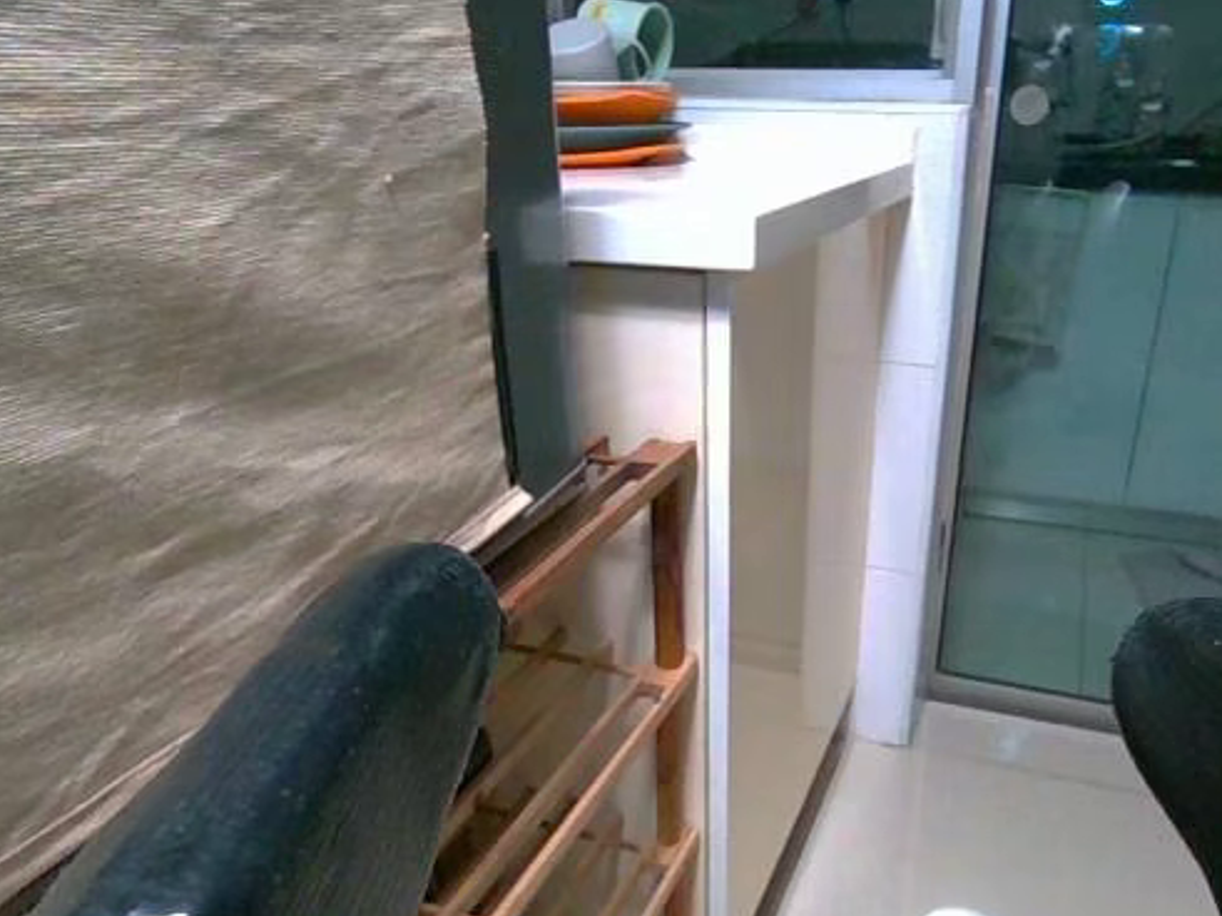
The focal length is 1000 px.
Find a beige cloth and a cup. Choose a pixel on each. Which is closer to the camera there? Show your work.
Beige cloth: at (220, 364), depth: about 32.7 cm
Cup: at (640, 23), depth: about 91.2 cm
Comparison: 32.7 < 91.2
Closer to the camera: beige cloth
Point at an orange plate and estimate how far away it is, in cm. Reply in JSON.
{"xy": [663, 153], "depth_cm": 95.7}
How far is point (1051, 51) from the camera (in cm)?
105.4
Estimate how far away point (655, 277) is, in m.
0.679
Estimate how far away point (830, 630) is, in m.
1.068
